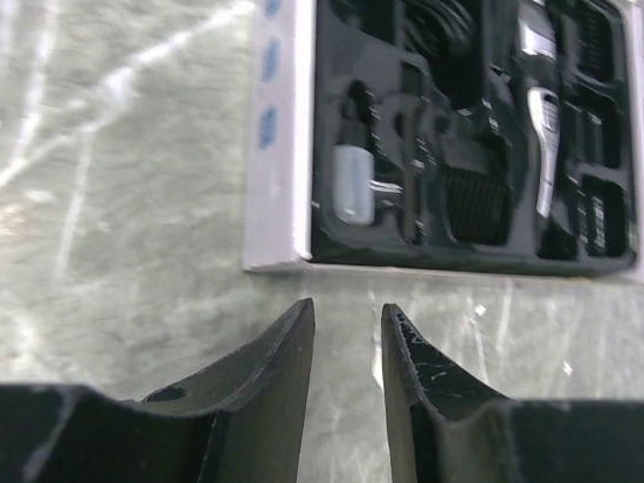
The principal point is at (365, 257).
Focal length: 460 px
Operator: Compute the offset of the slim clipper from the fingertips (where they meet when closed) in the camera frame, x right, y down, z forward, in inches.
Robot: (4.4, -4.3, 4.9)
